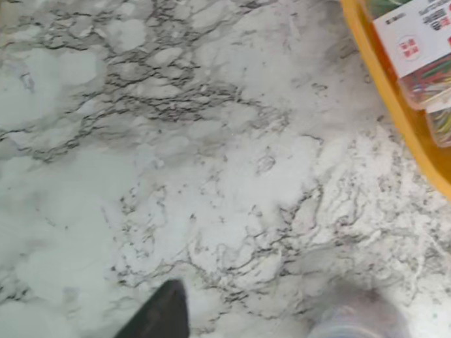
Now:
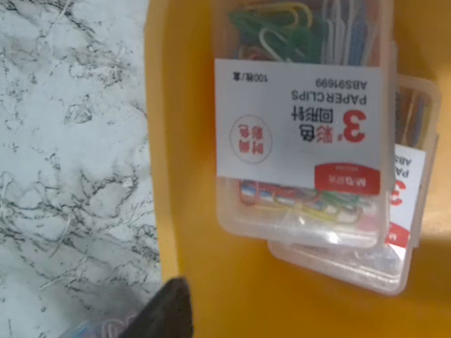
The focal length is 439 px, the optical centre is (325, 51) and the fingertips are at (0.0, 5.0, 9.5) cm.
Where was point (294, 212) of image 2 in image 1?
[445, 85]
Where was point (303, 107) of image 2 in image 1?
[428, 16]
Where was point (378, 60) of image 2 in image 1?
out of view
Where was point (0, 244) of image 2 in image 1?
[228, 313]
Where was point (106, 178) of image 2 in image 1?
[299, 199]
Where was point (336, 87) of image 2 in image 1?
out of view
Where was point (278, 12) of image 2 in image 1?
out of view
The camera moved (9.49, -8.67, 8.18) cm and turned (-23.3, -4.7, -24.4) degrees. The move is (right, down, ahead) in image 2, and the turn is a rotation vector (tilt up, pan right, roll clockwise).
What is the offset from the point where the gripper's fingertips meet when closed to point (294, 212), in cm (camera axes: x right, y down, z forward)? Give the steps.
Same point in image 1: (445, 85)
Lens distortion: small
Without the rotation = (445, 85) rotated by (23.3, 4.7, 24.4) degrees = (501, -36)
Shift in y = -36 - 212 = -248 px
Pixels from centre = -36 - 51 = -87 px
Depth = (focal length * move down - pixels from centre * move ahead) / shift = (439 * (-8.67) - (-87) * 8.18) / (-248) = (-3806.13 - (-711.66)) / (-248) = -3094.47 / (-248) = 12.5 cm
Right of the camera ≈ -0.9 cm
Down from the camera ≈ 4.3 cm
From the fingertips = (right, down, depth) - fingertips = (-0.9, 4.3, 12.5) - (0.0, 5.0, 9.5) = (-0.9, -0.7, 3.0) cm
Would closing now pinch that exact spot? no
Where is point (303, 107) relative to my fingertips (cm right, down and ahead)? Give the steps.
Same point in image 1: (428, 16)
Lens distortion: small
Without the rotation = (428, 16) rotated by (23.3, 4.7, 24.4) degrees = (526, -115)
Shift in x = 526 - 303 = 223 px
Pixels from centre = 526 - 325 = 201 px
Depth = (focal length * move right - pixels from centre * move ahead) / shift = (439 * 9.49 - 201 * 8.18) / 223 = (4166.11 - 1644.18) / 223 = 2521.93 / 223 = 11.3 cm
Right of the camera = (x - centre x) * depth / focal length = (303 - 325) * 11.3 / 439 = -0.6 cm
Down from the camera = (y - centre y) * depth / focal length = (107 - 51) * 11.3 / 439 = 1.4 cm
From the fingertips = (right, down, depth) - fingertips = (-0.6, 1.4, 11.3) - (0.0, 5.0, 9.5) = (-0.6, -3.6, 1.8) cm
Would closing now pinch that exact spot? no
